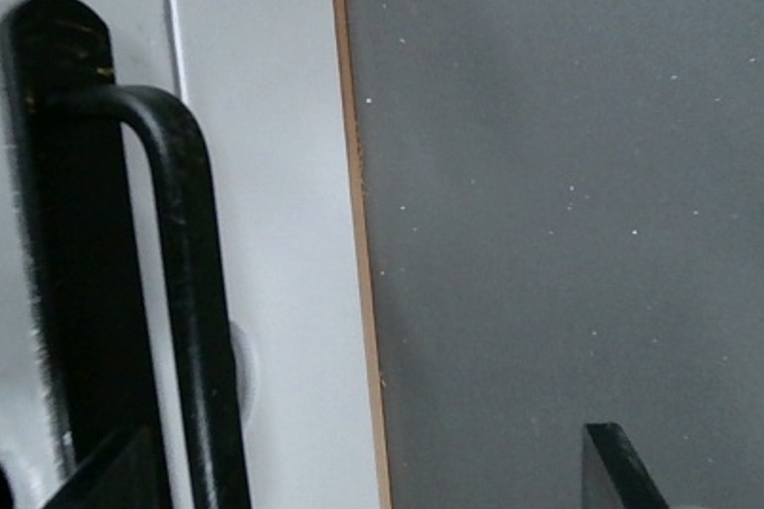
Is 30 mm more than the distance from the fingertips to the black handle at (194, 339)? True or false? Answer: false
